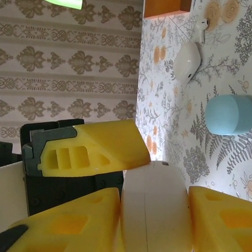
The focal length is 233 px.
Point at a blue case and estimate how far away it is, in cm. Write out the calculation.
Pixel: (230, 114)
Opposite edges: (230, 94), (230, 135)
Apparent span = 135 - 94 = 41 px
Physical span: about 3.9 cm
Distance from the camera = focal length * physical span / apparent span = 233 * 3.9 / 41 = 22.2 cm
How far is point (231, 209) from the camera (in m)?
0.071
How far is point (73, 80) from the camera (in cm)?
68.3
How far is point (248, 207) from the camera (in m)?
0.071
